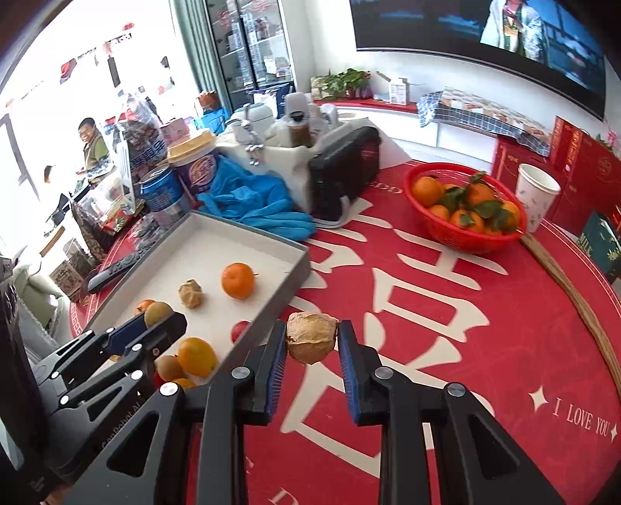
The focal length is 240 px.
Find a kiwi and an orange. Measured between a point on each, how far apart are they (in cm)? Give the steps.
Kiwi: pixel (158, 311), depth ≈ 14.7 cm
Orange: pixel (238, 276), depth ≈ 22.2 cm
Gap in the image plane ≈ 4.8 cm
Depth gap = 22.2 - 14.7 = 7.5 cm
Distance = √(gap in the image plane² + depth gap²) = √(4.8² + 7.5²) = 8.9 cm
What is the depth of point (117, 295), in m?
0.237
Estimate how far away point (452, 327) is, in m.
0.187
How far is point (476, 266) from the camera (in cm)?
22.6
